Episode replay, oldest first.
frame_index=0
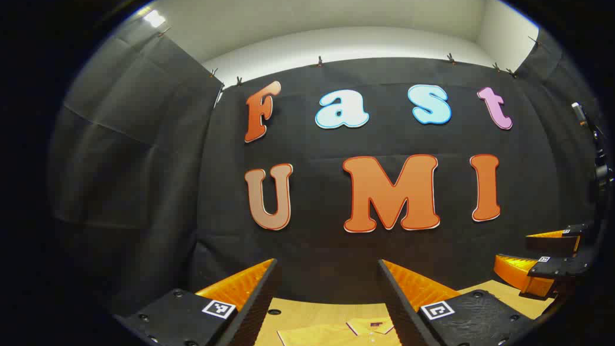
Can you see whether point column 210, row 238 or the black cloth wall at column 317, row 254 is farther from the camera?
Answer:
point column 210, row 238
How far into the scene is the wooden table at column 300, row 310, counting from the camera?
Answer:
24.0 inches
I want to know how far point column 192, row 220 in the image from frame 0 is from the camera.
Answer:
33.9 inches
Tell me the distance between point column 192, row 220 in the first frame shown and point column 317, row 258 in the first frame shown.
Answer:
27.2 inches
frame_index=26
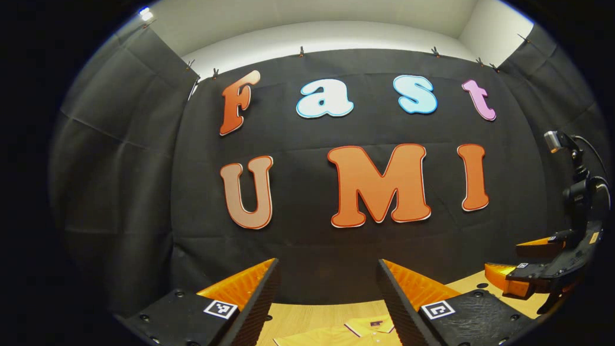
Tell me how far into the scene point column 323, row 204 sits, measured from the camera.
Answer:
27.4 inches
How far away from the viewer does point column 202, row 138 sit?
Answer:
35.2 inches
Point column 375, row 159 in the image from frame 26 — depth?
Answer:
26.9 inches
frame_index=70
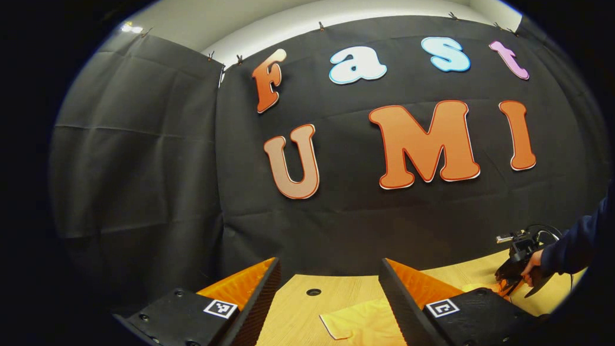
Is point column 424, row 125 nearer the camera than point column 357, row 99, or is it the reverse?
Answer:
point column 424, row 125
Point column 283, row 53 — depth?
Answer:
35.4 inches
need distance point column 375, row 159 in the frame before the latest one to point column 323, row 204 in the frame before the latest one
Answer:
10.9 inches
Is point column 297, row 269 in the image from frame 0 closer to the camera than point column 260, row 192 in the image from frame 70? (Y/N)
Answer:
Y
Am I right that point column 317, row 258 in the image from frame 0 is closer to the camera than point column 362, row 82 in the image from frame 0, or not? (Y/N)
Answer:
Y
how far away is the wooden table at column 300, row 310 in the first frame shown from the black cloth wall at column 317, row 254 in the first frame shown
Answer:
12.3 inches
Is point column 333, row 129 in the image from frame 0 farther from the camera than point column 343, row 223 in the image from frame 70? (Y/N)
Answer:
Y
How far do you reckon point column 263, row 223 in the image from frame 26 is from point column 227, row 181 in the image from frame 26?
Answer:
10.7 inches
